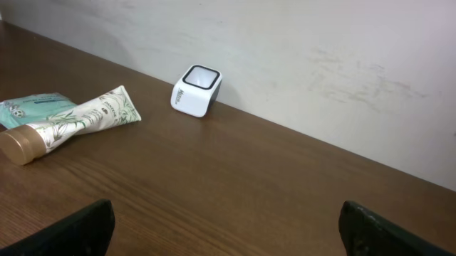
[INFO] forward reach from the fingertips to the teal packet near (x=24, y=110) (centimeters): 25.1
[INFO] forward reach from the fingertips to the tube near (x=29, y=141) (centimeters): 18.6
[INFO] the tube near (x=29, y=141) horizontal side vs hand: left
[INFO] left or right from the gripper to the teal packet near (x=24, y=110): left
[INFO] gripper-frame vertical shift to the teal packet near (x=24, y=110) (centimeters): down: 5.0
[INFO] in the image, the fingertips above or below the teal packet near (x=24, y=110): below
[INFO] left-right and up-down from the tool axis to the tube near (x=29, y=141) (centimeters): left: 25.3 and down: 6.7
